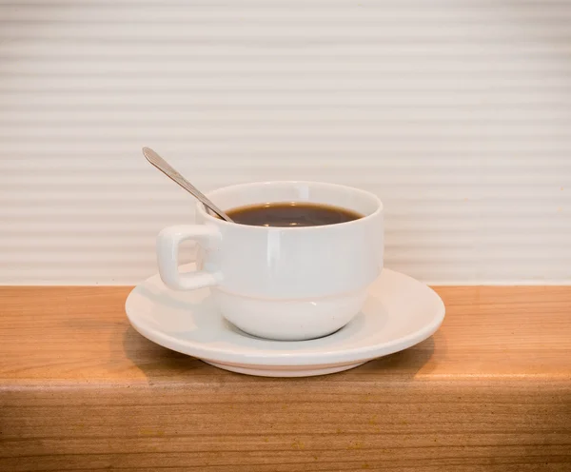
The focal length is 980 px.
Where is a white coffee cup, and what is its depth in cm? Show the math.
Pixel: (281, 260)
Edges: (159, 264), (382, 258)
Apparent size = sqrt((382 - 159)^2 + (264 - 258)^2) = 223 px
Actual size ≈ 10.1 cm
Depth = focal length * actual size / apparent size = 980 * 10.1 / 223 = 44.4 cm
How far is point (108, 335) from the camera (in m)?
0.492
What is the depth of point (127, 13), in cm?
53.6
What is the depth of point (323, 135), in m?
0.554
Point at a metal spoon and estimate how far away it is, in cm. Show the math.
Pixel: (182, 181)
Edges: (143, 148), (232, 222)
Apparent size = sqrt((232 - 143)^2 + (222 - 148)^2) = 116 px
Actual size ≈ 5.5 cm
Depth = focal length * actual size / apparent size = 980 * 5.5 / 116 = 46.5 cm
